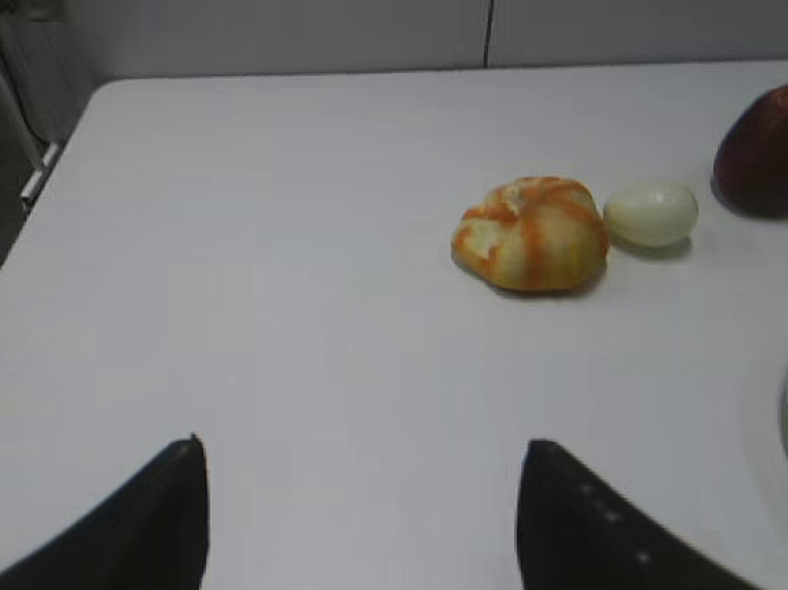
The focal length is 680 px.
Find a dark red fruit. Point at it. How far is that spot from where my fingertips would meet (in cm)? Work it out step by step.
Where the fingertips would meet: at (361, 495), depth: about 12.0 cm
Dark red fruit: at (759, 154), depth: about 48.0 cm
Ahead = object depth - fingertip depth = 48.0 - 12.0 = 36.0 cm
Right of the fingertips: about 28.5 cm
Down from the fingertips: about -14.4 cm
Straight-line distance = sqrt(ahead^2 + right^2 + down^2) = sqrt(36.0^2 + 28.5^2 + (-14.4)^2) = 48.1 cm
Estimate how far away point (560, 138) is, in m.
0.59
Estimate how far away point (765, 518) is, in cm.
36.1
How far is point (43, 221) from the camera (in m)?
0.55
